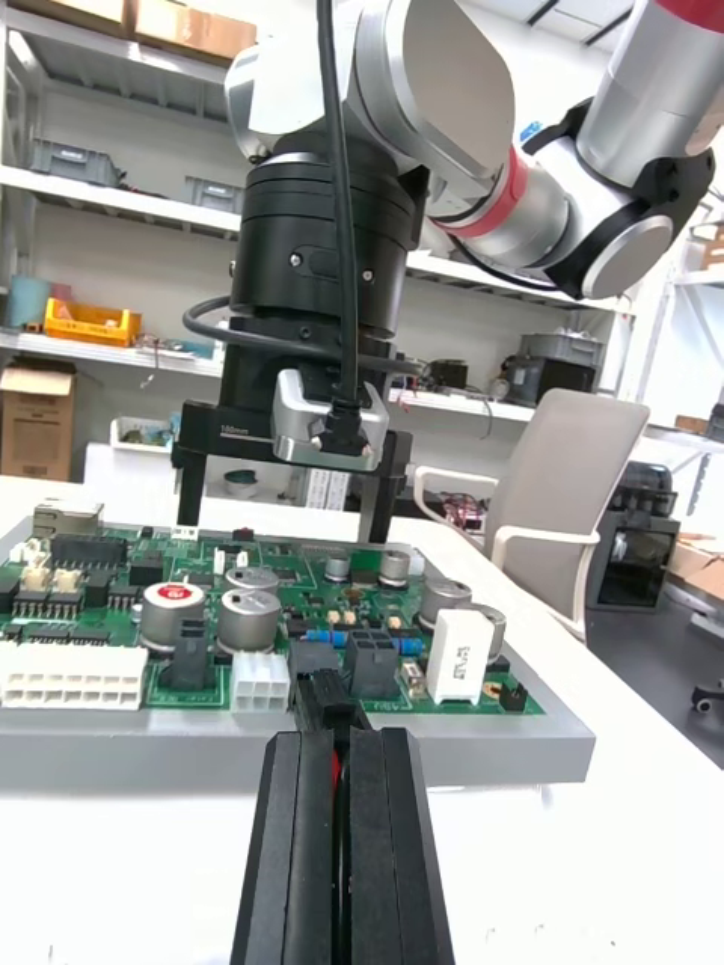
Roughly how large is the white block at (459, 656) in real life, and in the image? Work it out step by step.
Actual size ≈ 2.8 cm
Edges: (452, 698), (467, 610)
Apparent size = √((467 − 452)² + (698 − 610)²) = 89 px
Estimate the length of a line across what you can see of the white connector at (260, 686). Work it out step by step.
Actual size ≈ 1.6 cm
Edges: (260, 653), (260, 710)
Apparent size = 710 − 653 = 57 px
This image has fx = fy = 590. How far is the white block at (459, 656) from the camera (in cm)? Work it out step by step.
Depth = focal length × actual size / apparent size = 590 × 2.8 / 89 = 18.6 cm
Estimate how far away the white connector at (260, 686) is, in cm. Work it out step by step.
Depth = focal length × actual size / apparent size = 590 × 1.6 / 57 = 16.6 cm
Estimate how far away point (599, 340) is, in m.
2.949
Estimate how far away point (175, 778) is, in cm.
15.1
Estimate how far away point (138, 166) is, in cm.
253.6
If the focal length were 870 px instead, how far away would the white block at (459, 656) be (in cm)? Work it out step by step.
Depth = focal length × actual size / apparent size = 870 × 2.8 / 89 = 27.4 cm
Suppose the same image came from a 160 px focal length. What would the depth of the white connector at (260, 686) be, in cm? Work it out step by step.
Depth = focal length × actual size / apparent size = 160 × 1.6 / 57 = 4.5 cm
